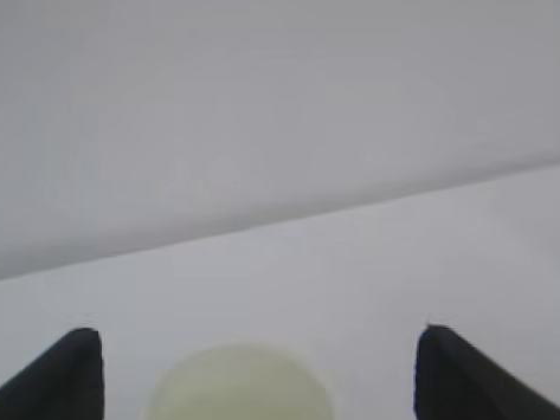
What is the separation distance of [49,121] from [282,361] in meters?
0.235

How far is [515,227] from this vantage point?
0.504 m

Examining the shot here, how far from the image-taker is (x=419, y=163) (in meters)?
0.583

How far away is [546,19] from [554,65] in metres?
0.062

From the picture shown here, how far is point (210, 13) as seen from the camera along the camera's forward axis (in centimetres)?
38.3

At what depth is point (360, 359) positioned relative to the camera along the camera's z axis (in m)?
0.348

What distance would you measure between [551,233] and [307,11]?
276 mm

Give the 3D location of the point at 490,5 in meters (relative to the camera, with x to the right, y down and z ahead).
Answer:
(0.177, -0.172, 0.507)

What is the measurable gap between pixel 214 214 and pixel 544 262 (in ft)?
0.856

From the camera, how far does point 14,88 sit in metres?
0.347

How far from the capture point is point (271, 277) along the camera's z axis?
0.399 metres

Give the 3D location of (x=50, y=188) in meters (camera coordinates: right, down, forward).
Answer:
(-0.159, -0.015, 0.396)

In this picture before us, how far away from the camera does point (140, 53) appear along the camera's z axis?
0.374 meters

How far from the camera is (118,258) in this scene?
39.3 cm

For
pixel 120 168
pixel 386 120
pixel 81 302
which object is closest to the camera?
pixel 81 302

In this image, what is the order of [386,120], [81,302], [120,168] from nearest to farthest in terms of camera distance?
[81,302], [120,168], [386,120]

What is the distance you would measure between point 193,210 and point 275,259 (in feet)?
0.301

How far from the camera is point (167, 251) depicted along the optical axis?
0.407 metres

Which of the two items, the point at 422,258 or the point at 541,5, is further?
the point at 541,5

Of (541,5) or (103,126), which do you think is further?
(541,5)

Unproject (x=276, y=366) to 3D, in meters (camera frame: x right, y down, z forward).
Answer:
(-0.001, 0.062, 0.231)

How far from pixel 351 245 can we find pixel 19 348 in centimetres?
24.2

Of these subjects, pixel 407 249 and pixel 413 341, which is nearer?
pixel 413 341
